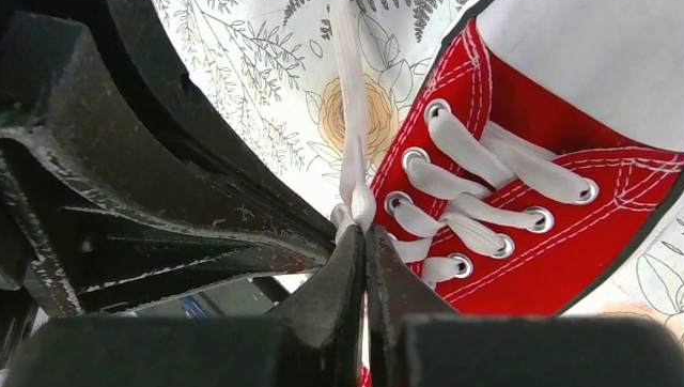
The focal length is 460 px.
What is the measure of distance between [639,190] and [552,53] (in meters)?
0.046

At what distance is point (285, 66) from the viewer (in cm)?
22.0

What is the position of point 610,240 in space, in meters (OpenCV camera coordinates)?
(0.081, 0.014, 0.134)

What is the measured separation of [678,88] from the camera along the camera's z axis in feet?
0.349

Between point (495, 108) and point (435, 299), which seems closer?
point (435, 299)

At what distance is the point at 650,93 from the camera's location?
10.9 cm

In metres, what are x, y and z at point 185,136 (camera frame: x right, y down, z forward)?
(-0.038, -0.014, 0.114)

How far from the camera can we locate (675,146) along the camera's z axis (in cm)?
11.4

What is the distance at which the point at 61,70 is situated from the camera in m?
0.070

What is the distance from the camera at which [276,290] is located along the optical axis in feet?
0.905

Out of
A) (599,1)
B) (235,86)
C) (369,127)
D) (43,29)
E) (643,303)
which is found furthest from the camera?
(235,86)

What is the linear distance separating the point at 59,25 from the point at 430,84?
0.099 metres

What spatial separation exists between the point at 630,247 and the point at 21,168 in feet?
0.496

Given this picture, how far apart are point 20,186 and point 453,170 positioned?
0.108 m

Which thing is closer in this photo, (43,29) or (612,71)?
(43,29)

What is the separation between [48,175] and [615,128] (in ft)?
0.427

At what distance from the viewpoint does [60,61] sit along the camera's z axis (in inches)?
2.77

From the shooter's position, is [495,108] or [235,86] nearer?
[495,108]

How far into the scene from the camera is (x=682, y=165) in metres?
0.116

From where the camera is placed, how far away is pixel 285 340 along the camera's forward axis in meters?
0.035

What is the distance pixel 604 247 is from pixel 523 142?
0.042 m

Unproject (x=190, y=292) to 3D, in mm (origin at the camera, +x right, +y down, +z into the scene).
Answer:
(-49, 32, 155)

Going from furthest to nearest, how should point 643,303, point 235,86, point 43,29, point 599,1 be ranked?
point 235,86 → point 643,303 → point 599,1 → point 43,29
